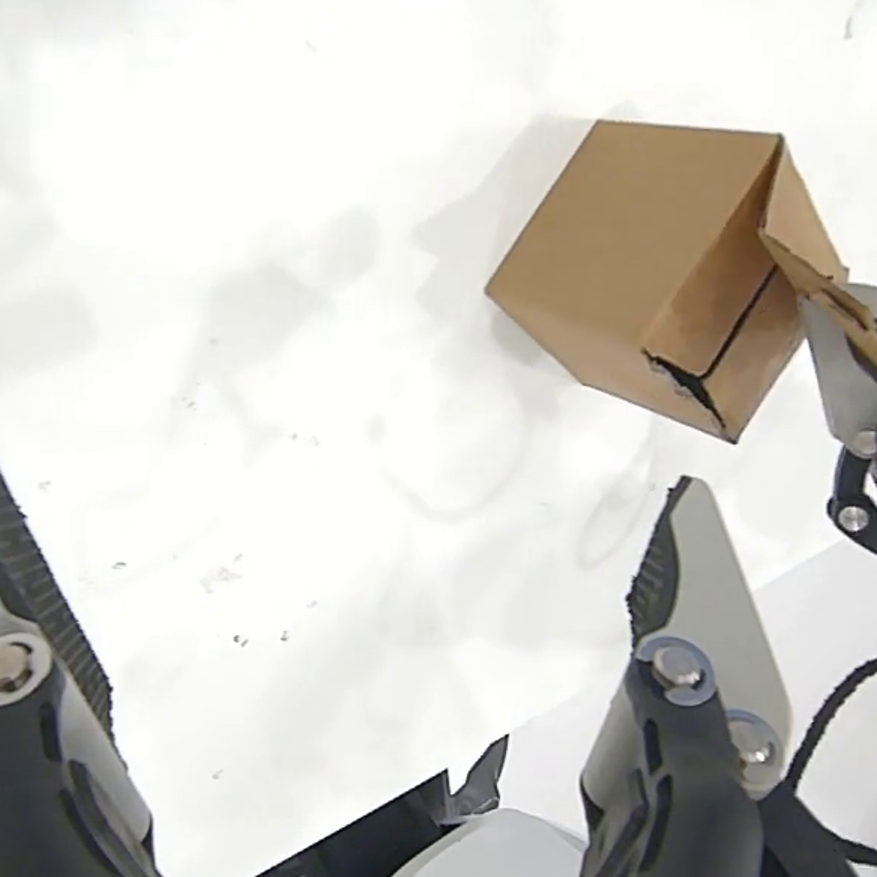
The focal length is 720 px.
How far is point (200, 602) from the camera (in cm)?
28.3
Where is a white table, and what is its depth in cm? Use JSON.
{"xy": [53, 51], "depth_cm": 18.3}
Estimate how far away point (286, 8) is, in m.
0.206
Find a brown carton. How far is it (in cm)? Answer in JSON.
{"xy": [641, 278], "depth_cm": 23.6}
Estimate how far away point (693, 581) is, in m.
0.098
